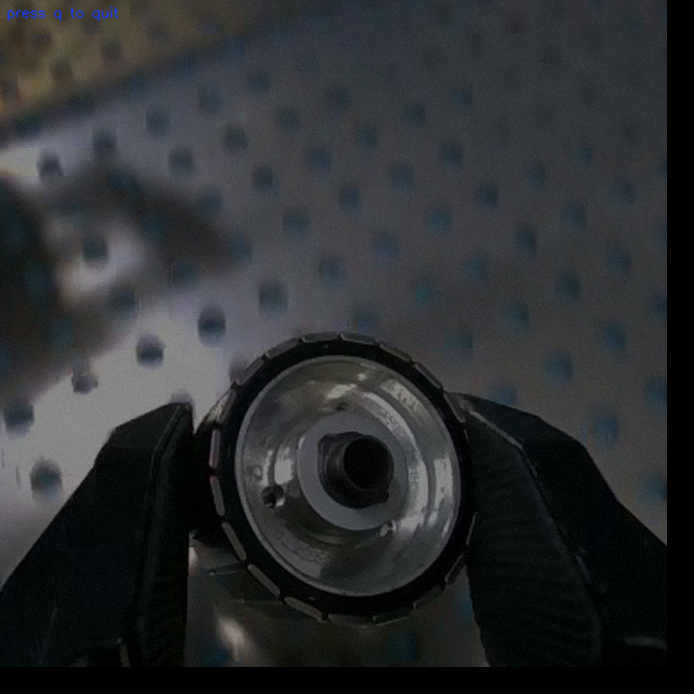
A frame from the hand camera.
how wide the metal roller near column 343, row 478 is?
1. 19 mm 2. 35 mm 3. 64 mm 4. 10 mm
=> 2. 35 mm
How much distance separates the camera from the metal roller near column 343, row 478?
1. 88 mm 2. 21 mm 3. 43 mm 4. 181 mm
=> 1. 88 mm
